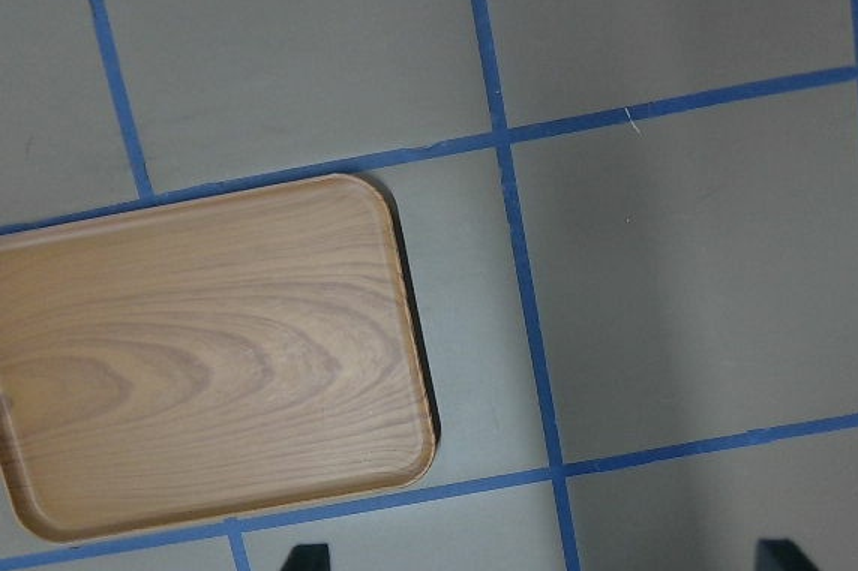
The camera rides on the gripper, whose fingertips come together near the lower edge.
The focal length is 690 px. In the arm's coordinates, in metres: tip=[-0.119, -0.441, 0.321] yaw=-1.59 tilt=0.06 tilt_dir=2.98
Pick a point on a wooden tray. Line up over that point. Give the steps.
Wooden tray: at (207, 355)
Spot straight below the gripper: (506, 313)
Error right in the picture ≈ -0.210 m
Error up in the picture ≈ -0.027 m
Picture right, in the arm's axes = (cos(yaw), sin(yaw)) = (cos(-1.59), sin(-1.59)) = (-0.019, -1.000)
Picture up, in the arm's axes = (-sin(yaw), cos(yaw)) = (1.000, -0.019)
Move = error right * picture right + error up * picture up = -0.210 * (-0.019, -1.000) + (-0.027) * (1.000, -0.019) = (-0.023, 0.211) m
New position = tip + move = (-0.119, -0.441) + (-0.023, 0.211) = (-0.142, -0.230) m
Distance to move = sqrt((-0.023)^2 + 0.211^2) = 0.212 m
Lined up before moving (within 0.02 m)? 0.212 >= 0.02, so no
